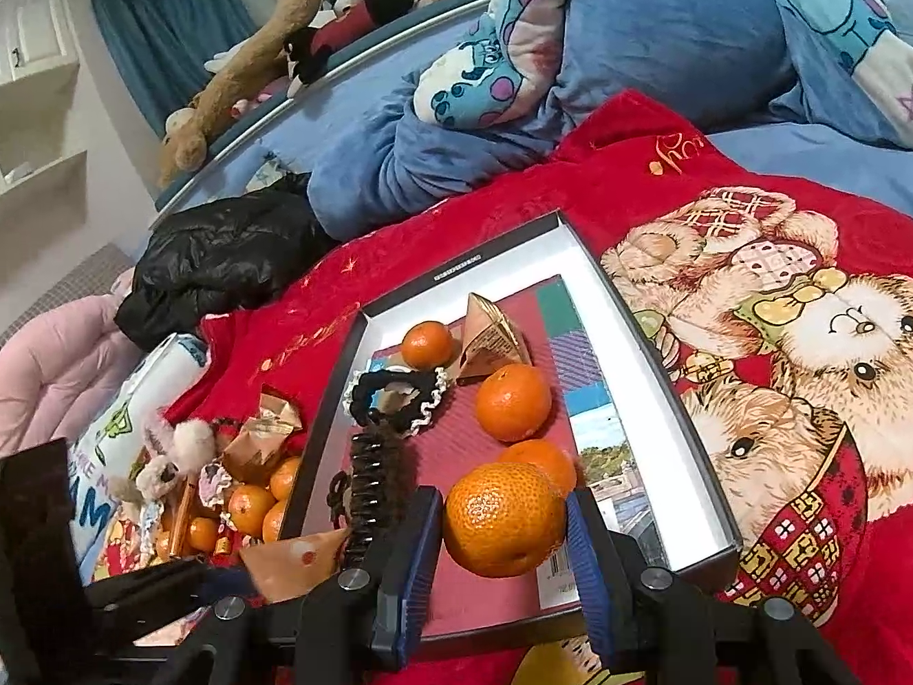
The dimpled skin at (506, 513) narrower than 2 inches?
Yes.
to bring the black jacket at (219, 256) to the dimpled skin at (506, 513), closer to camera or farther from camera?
Closer.
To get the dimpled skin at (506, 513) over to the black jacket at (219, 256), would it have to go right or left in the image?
Left.
